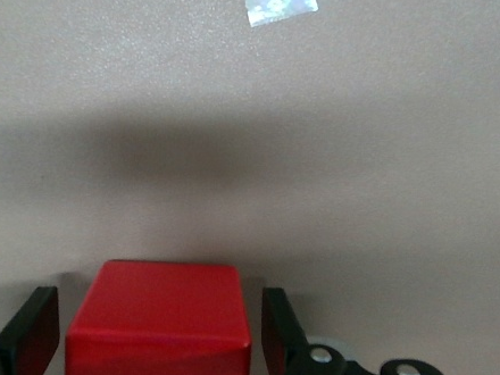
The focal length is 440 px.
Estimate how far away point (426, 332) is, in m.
0.164
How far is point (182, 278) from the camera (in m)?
0.145
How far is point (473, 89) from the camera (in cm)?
15.4
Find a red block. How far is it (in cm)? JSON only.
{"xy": [157, 338], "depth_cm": 11.2}
